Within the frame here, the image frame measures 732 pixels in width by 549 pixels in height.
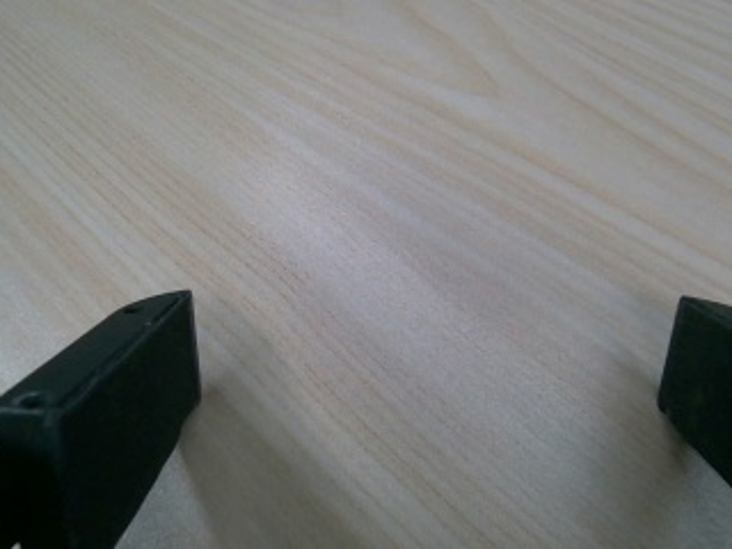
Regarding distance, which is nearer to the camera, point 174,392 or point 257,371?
point 174,392

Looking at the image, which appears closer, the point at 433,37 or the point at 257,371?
the point at 257,371

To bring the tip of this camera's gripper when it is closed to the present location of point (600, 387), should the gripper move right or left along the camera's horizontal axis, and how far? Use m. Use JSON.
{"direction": "right", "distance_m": 0.035}

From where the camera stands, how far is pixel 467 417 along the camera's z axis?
9.6 centimetres

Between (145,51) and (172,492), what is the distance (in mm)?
122

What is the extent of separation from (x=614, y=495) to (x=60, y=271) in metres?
0.12

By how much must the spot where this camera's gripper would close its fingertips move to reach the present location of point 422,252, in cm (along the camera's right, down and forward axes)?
(0.1, -1.1, 0.1)

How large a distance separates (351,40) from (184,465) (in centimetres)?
12.2

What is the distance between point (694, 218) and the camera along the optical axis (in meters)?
0.12

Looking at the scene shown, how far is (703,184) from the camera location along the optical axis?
0.12m

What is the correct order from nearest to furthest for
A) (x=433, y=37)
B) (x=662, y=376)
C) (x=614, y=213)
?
(x=662, y=376) < (x=614, y=213) < (x=433, y=37)

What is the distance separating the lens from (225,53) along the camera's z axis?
0.477ft

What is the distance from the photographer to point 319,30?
149mm

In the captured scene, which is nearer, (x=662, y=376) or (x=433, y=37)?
(x=662, y=376)

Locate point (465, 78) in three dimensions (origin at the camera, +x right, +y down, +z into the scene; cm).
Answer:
(2.8, -5.5, 13.9)

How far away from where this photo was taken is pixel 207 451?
95 mm

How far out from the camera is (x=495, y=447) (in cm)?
9.4

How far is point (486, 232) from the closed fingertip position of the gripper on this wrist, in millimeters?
23

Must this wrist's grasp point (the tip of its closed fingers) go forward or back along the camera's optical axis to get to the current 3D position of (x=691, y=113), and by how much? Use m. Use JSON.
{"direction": "forward", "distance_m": 0.019}

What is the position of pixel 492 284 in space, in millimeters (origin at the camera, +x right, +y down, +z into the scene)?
(28, 2, 109)

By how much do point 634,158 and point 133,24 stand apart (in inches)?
5.89

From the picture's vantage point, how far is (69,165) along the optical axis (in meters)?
0.13

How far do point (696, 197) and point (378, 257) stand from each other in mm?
79

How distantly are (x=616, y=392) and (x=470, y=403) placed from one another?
0.03 m

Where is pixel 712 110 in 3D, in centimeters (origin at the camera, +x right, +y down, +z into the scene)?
(9.4, -4.4, 13.1)

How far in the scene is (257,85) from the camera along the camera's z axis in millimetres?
139

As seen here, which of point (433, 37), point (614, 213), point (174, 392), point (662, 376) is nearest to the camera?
point (174, 392)
